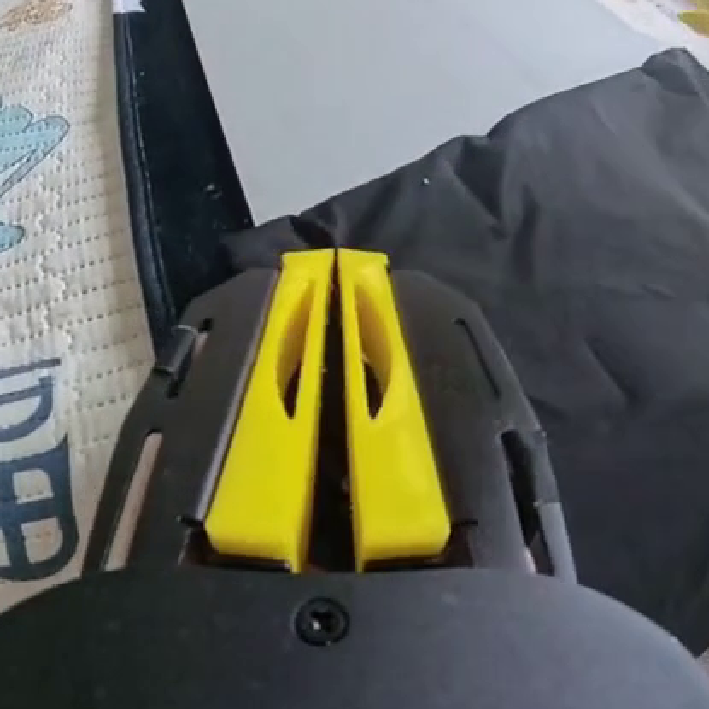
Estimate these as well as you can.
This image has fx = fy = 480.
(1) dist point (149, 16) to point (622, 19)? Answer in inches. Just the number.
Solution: 23.6
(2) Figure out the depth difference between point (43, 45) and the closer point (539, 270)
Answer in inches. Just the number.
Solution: 2.2
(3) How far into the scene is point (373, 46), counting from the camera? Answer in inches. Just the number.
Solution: 12.7
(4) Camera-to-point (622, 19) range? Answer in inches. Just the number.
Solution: 19.0
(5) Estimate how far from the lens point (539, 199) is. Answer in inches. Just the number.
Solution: 10.4
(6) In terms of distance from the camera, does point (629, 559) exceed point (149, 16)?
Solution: Nope
